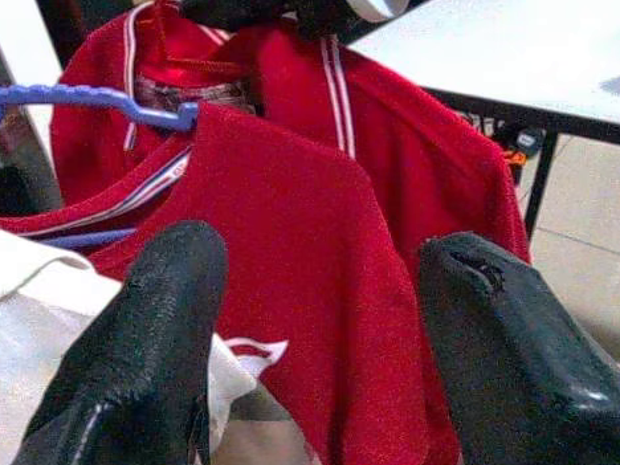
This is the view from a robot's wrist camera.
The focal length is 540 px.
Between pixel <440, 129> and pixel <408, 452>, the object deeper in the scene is pixel <408, 452>.
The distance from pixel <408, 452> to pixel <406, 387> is 2.0 inches.
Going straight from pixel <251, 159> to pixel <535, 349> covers 7.0 inches.
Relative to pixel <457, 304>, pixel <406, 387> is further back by 8.9 inches.
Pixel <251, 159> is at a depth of 9.1 inches.
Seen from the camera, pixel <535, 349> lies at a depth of 2.6 inches.
